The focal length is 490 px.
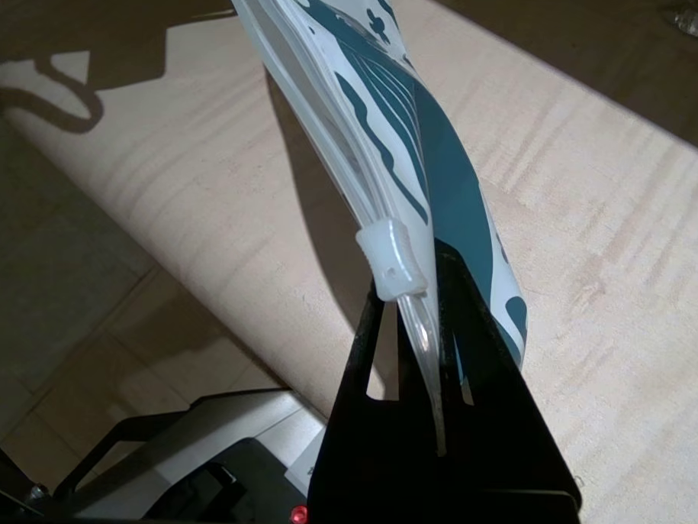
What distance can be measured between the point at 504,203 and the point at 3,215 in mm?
1391

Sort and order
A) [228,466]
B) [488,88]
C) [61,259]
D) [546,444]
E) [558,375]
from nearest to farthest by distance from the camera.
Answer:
[546,444] < [558,375] < [488,88] < [228,466] < [61,259]

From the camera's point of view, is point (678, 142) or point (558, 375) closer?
point (558, 375)

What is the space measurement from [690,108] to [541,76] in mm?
76

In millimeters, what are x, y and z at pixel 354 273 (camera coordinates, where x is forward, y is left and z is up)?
(226, -3, -4)

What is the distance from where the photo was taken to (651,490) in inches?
7.18

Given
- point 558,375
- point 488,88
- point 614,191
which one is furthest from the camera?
point 488,88

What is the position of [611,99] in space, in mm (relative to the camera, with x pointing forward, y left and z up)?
(248, -136, 84)

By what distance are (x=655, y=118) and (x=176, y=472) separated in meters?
0.722

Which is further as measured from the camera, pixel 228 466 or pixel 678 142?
pixel 228 466

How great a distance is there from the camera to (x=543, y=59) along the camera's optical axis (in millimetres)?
262

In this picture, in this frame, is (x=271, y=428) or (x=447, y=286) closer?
(x=447, y=286)

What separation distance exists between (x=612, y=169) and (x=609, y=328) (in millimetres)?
80

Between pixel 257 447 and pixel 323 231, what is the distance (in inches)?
22.41

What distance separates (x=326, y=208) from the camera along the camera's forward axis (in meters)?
0.241

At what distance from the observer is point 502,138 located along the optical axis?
246mm

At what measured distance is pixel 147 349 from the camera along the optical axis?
106.9 cm

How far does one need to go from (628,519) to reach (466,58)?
9.11 inches

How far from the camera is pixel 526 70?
26.0 cm

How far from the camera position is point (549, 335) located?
0.684 ft

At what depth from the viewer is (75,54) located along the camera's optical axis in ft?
1.023

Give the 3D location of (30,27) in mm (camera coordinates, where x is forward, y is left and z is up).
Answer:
(324, 202, 149)

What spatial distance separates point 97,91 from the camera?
0.297 meters
